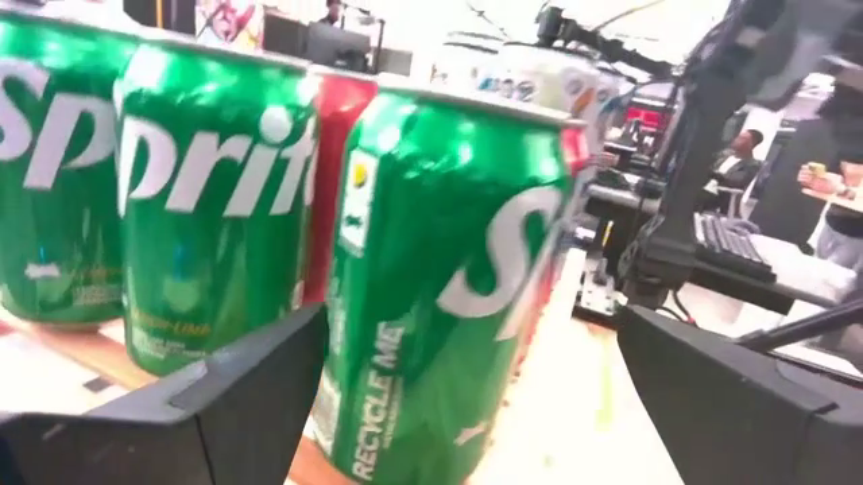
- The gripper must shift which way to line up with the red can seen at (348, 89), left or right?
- I'd say left.
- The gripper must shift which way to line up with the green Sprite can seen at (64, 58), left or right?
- I'd say left.
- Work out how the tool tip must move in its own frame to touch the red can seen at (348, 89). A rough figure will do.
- Move the gripper 5 cm left, 5 cm up and 11 cm forward.
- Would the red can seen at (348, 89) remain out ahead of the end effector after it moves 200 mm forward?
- No
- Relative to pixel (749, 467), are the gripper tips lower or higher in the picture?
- The gripper tips are higher in the picture.
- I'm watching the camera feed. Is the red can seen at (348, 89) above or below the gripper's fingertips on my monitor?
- In the image, the red can seen at (348, 89) is above the gripper's fingertips.
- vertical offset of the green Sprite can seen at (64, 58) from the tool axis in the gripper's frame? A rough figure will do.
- The gripper should go 7 cm up.
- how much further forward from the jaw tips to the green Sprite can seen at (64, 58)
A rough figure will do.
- Still 6 cm.
